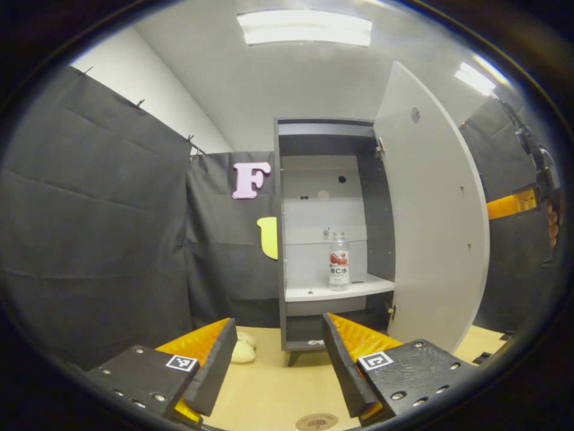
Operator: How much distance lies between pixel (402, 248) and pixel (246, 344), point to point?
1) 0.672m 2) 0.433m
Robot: 1) 0.672m
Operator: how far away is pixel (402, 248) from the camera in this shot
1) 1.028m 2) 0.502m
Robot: 2) 0.502m
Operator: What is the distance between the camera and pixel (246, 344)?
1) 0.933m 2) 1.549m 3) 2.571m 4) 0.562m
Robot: 4) 0.562m
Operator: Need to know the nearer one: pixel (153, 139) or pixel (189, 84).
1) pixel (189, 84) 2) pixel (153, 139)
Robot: 2) pixel (153, 139)
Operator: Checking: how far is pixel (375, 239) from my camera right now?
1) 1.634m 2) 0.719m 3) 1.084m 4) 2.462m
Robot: 2) 0.719m
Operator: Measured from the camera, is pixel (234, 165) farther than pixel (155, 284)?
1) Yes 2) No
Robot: 1) Yes
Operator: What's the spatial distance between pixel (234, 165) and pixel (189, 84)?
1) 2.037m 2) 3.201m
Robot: 1) 2.037m
